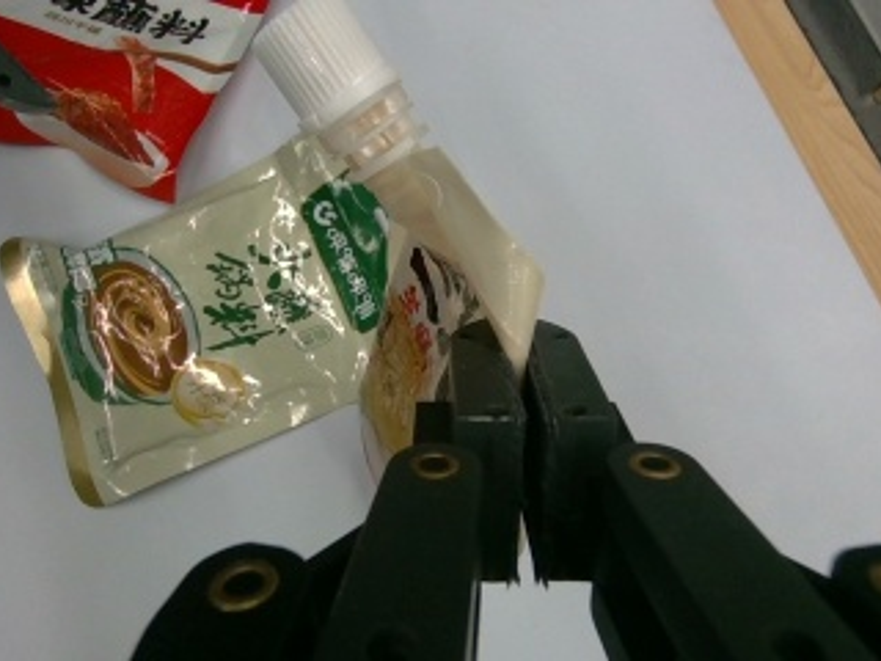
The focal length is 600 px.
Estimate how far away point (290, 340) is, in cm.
27.6
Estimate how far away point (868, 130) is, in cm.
126.9
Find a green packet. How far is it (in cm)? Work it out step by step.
Pixel: (199, 320)
Edges: (179, 204), (262, 438)
Size in the image = √((262 - 179)² + (438 - 204)²) = 248 px
Real size ≈ 11.5 cm
Depth = focal length × real size / size in the image = 600 × 11.5 / 248 = 27.8 cm
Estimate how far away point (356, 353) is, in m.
0.281
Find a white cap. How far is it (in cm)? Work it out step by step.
Pixel: (317, 53)
Edges: (279, 85), (362, 31)
Size in the image = √((362 - 279)² + (85 - 31)²) = 99 px
Real size ≈ 1.6 cm
Depth = focal length × real size / size in the image = 600 × 1.6 / 99 = 9.7 cm
